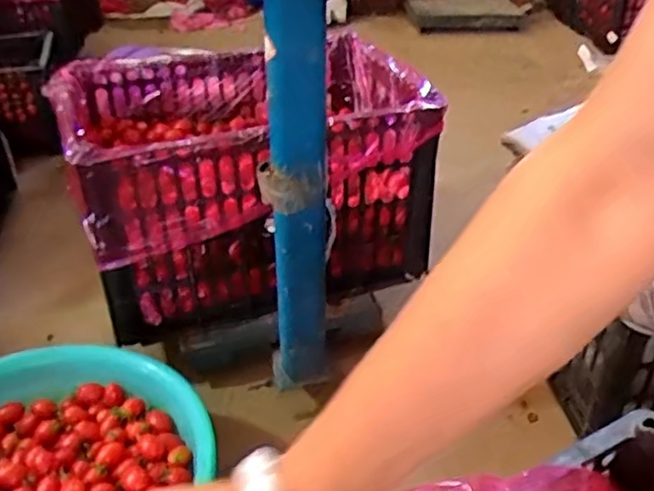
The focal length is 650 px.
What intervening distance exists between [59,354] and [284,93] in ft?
1.44

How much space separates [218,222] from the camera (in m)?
0.84

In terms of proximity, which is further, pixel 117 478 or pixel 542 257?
pixel 117 478

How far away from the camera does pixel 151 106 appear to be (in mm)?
1077

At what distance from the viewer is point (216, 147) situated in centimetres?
78.4

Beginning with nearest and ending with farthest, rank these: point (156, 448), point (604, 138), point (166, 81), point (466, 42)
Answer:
point (604, 138)
point (156, 448)
point (166, 81)
point (466, 42)

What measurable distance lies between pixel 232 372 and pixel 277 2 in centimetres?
55.9

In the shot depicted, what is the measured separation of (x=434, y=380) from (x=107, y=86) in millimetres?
915

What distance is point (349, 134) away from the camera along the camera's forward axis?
84.0cm

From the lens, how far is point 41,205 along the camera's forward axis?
4.936 feet

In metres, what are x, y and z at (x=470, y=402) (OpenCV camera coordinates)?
(0.070, 0.076, 0.312)

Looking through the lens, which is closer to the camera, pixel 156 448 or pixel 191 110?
pixel 156 448

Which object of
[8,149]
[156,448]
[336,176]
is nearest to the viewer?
[156,448]

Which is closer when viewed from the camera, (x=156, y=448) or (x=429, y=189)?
(x=156, y=448)

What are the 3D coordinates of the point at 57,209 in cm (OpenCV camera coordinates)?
(-61.4, -8.2, 147.2)

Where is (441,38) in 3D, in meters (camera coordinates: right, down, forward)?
(0.437, -0.792, 2.475)

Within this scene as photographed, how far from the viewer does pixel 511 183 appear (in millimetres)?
316

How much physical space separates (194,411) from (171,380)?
0.05m

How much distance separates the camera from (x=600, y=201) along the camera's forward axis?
294mm

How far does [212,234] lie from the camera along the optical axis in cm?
85.2

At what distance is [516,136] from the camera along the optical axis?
0.94 metres

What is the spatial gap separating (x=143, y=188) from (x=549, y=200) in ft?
2.46

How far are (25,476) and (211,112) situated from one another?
0.68 meters
